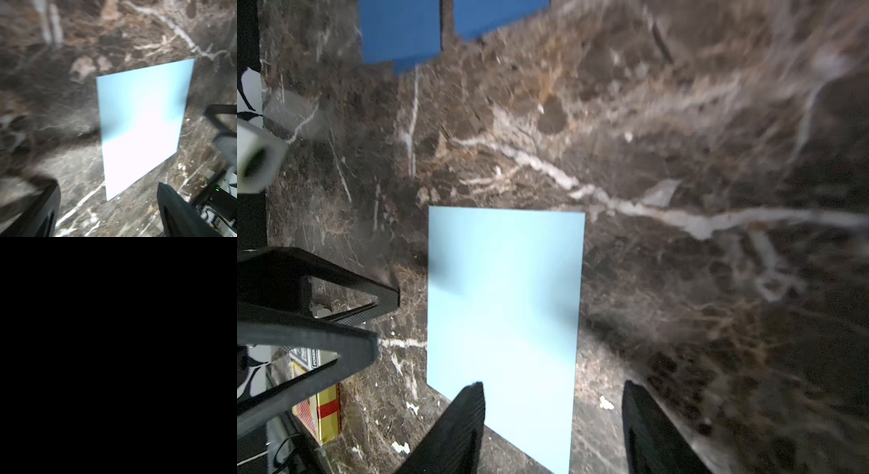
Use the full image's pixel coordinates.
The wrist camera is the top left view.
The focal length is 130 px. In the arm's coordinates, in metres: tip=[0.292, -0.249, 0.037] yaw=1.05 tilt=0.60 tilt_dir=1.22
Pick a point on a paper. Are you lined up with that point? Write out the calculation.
Paper: at (143, 122)
Going straight down, the gripper lands at: (94, 171)
Gap right in the image ≈ 0.053 m
Gap up in the image ≈ 0.028 m
Image right, in the arm's axes = (cos(yaw), sin(yaw)) = (cos(1.05), sin(1.05)) = (0.498, 0.867)
Image up, in the arm's axes = (-sin(yaw), cos(yaw)) = (-0.867, 0.498)
Move = gap right × image right + gap up × image up = 0.053 × (0.498, 0.867) + 0.028 × (-0.867, 0.498) = (0.002, 0.060) m
Target = tip + move = (0.292, -0.249) + (0.002, 0.060) = (0.294, -0.189) m
Distance to move = √(0.002² + 0.060²) = 0.060 m
Lined up (within 0.02 m)? 0.060 ≥ 0.02, so no
